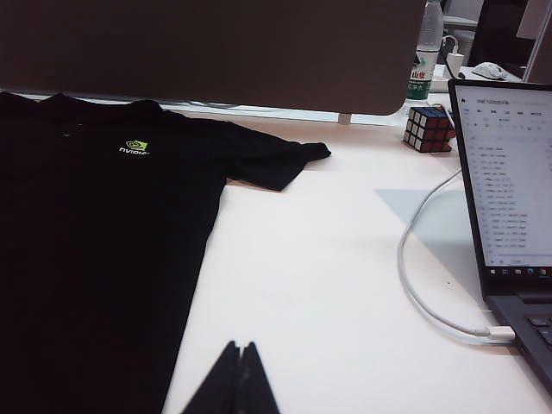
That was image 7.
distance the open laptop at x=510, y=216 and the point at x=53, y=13 It comes to 28.0 in.
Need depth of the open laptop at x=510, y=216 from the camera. Its depth is about 14.0 in.
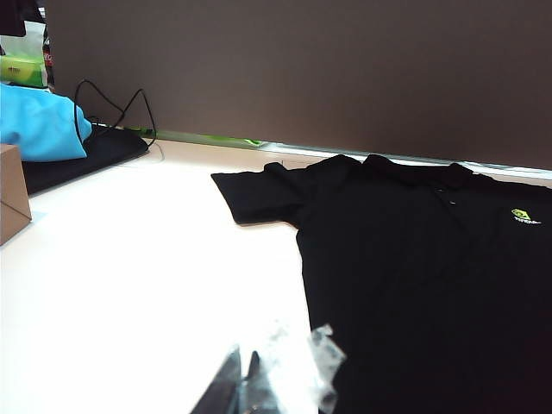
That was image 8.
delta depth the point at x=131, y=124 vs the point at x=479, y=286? 14.0 in.
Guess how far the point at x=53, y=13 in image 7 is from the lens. It's roughly 24.9 in from the lens.
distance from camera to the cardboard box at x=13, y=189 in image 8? The camera is 16.4 in from the cardboard box at x=13, y=189 in image 8.
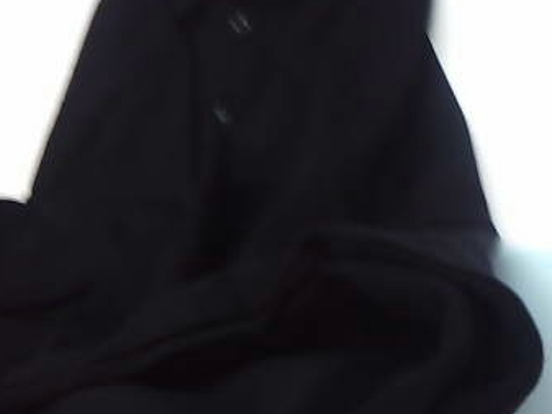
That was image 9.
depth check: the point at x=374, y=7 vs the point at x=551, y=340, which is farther That's the point at x=374, y=7.
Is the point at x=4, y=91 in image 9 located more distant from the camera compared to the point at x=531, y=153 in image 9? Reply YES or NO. YES
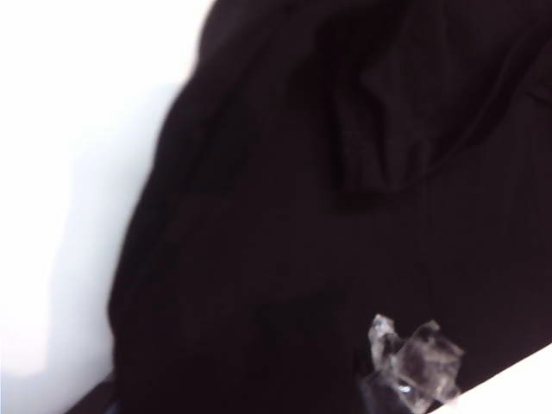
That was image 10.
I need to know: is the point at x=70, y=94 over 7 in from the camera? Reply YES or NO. NO
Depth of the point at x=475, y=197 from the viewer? Depth: 7.4 in.
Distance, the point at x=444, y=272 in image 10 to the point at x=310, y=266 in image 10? That's roughly 2.8 in.
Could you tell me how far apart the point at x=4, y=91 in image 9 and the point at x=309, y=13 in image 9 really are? Estimated: 11.2 in.
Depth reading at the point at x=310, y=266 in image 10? Maybe 5.7 in.
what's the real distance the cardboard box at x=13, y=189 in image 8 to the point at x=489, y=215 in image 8 22.9 in or so.
